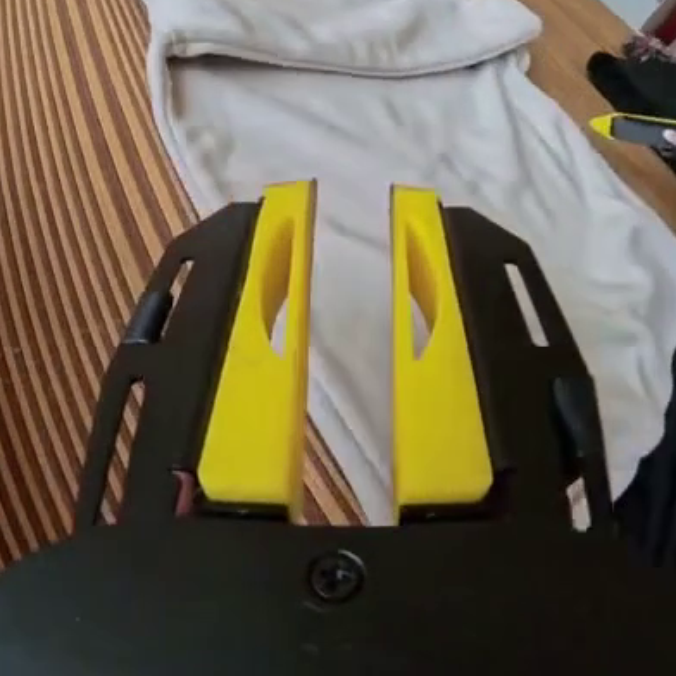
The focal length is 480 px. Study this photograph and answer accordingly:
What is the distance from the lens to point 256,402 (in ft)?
0.259

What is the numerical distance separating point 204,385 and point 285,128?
0.293m

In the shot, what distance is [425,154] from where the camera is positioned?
39.0cm

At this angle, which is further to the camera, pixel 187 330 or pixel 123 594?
pixel 187 330

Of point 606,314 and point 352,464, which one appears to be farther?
point 606,314

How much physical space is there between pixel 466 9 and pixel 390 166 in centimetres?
31.1

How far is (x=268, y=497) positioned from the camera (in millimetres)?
70

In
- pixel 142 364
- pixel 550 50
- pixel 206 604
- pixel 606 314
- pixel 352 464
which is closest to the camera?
pixel 206 604

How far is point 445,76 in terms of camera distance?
0.463m

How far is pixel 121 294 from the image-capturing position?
24.6 centimetres

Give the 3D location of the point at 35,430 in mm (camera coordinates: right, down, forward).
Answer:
(-137, 50, 203)

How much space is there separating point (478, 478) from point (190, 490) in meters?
0.042

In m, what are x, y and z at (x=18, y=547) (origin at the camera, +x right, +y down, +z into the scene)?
(-0.134, 0.098, 0.179)

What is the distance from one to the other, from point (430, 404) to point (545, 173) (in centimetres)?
45.2

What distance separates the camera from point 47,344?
21.9cm

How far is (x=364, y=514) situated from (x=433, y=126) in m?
0.338

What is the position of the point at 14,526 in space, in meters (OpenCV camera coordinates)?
(-0.137, 0.090, 0.183)

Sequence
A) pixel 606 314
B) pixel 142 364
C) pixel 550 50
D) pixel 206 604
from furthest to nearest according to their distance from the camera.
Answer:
1. pixel 550 50
2. pixel 606 314
3. pixel 142 364
4. pixel 206 604

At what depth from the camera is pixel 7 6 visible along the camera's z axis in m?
0.277

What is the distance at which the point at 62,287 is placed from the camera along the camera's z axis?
0.234 m

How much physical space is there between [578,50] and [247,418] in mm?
966

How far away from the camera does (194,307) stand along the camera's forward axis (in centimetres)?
9.0

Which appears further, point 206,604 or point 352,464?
point 352,464
